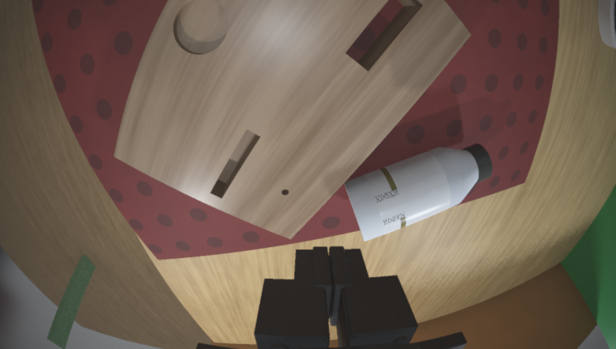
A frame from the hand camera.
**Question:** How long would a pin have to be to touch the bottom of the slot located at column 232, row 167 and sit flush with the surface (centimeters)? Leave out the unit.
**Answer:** 1.7

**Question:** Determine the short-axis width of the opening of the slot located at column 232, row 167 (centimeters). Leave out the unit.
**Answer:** 0.9

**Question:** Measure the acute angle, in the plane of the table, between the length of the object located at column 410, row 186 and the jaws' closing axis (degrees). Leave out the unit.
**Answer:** 21

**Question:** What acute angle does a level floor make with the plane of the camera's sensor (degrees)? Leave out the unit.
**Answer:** 35

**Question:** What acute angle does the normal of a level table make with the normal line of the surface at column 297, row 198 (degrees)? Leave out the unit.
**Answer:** 0

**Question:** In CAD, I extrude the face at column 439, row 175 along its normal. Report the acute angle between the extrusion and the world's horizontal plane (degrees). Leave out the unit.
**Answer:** 38

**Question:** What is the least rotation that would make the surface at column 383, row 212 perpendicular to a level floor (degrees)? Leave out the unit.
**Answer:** 61

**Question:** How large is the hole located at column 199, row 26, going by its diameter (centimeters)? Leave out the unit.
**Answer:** 2.9

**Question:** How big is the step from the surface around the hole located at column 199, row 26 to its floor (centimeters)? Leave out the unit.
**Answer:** 0.5

